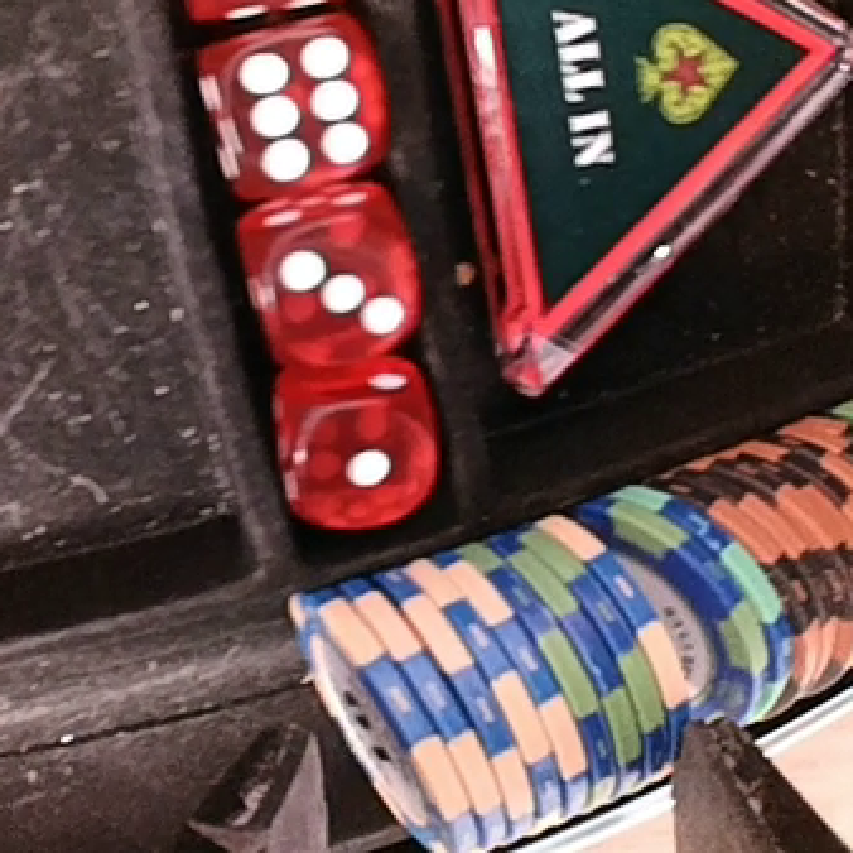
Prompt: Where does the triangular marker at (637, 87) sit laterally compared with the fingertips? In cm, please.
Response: Looks like 1.7 cm right.

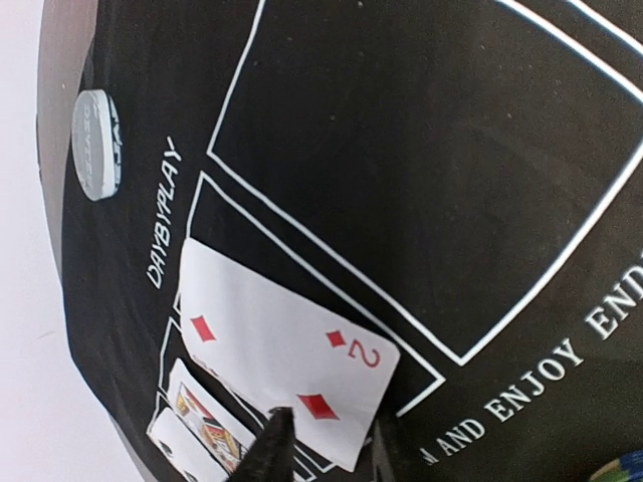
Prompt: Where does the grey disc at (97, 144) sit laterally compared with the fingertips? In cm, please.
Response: Looks like 11.4 cm left.

